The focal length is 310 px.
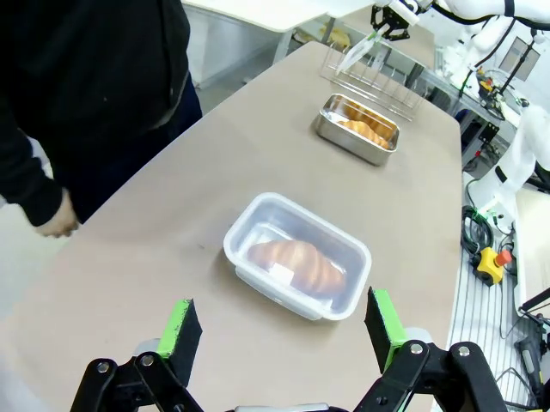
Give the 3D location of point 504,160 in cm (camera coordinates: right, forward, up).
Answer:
(69.5, 75.6, 15.0)

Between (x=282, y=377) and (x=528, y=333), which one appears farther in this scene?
(x=528, y=333)

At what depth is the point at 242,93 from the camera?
0.704m

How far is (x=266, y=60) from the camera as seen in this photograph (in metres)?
2.720

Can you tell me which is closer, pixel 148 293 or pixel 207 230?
pixel 148 293

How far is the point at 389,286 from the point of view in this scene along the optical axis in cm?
48.6

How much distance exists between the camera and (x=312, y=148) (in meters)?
0.642

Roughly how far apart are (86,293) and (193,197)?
0.749 feet

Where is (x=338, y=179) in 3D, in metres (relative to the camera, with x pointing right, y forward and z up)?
(0.124, 0.605, 0.061)

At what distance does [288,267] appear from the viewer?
1.376 feet

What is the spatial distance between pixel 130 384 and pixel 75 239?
0.395 m

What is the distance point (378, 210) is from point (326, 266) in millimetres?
207

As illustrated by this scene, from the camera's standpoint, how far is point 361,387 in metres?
0.374

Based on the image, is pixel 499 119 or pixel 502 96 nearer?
pixel 499 119

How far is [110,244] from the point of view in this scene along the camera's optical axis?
41.1 cm

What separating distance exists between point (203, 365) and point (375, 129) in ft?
1.994

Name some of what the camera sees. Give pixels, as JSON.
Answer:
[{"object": "clear lid", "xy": [298, 254]}]

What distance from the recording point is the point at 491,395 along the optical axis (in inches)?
2.64
